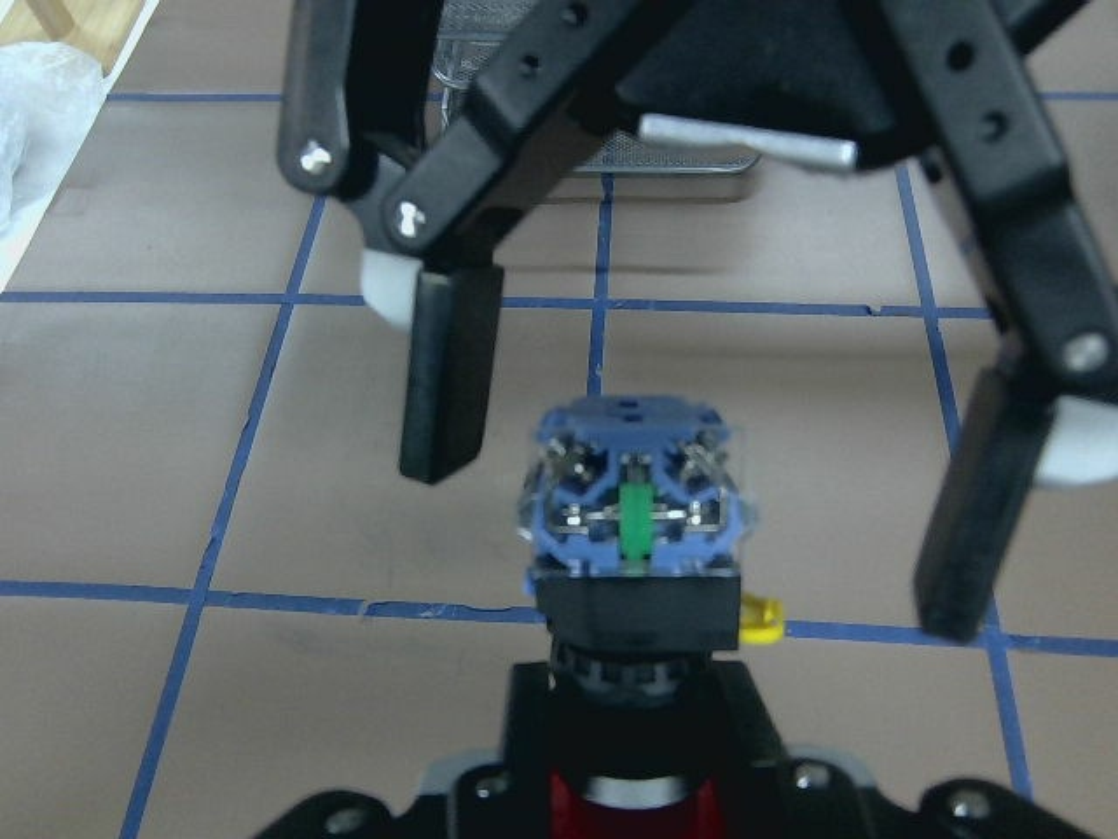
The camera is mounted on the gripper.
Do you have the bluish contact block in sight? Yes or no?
yes
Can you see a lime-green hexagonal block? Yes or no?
no
